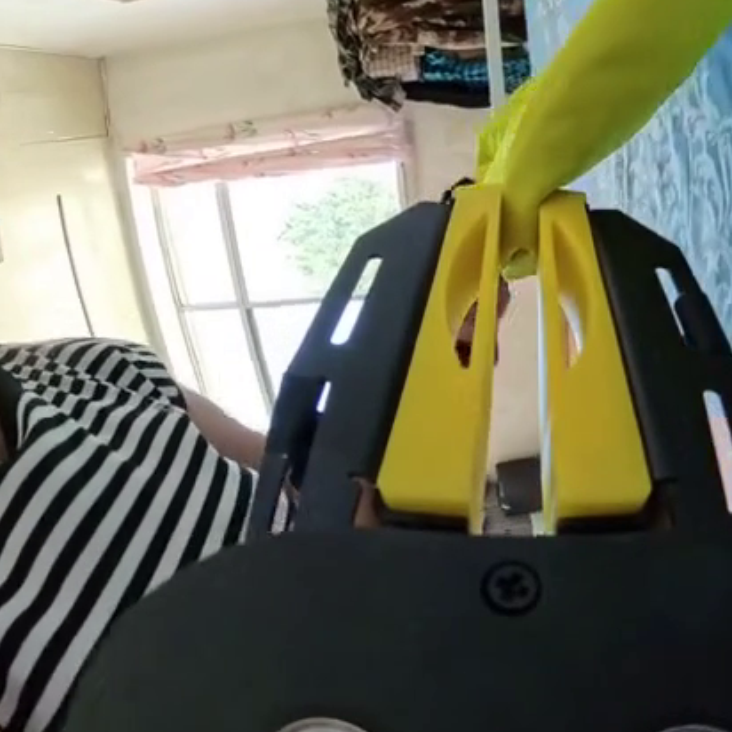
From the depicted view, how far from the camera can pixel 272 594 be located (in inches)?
2.30

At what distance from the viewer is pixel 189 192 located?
11.887 ft

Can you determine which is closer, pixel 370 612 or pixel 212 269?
pixel 370 612

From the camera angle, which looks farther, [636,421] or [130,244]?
[130,244]

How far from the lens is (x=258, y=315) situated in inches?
161.00

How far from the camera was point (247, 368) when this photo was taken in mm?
4369

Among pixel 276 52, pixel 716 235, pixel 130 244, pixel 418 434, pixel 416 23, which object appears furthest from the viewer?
pixel 130 244

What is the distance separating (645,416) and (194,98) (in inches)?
148.17

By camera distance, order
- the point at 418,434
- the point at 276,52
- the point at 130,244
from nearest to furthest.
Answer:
1. the point at 418,434
2. the point at 276,52
3. the point at 130,244

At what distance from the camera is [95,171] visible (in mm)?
3399

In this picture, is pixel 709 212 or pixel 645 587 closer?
pixel 645 587

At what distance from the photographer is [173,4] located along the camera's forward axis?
84.06 inches

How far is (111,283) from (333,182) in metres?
1.953

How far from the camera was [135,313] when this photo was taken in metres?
4.079

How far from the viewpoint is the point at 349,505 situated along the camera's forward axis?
69 mm

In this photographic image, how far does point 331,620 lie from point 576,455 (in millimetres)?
38

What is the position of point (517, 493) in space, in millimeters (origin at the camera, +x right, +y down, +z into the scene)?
(1127, 1042, 3858)

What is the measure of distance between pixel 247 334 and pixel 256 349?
5.70 inches

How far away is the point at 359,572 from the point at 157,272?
14.298ft

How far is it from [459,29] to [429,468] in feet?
7.786

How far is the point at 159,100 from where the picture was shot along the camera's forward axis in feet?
10.450

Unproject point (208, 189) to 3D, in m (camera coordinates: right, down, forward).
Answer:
(-1.228, -1.225, 3.574)

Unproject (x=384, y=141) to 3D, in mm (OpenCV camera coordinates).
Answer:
(73, -1402, 2962)
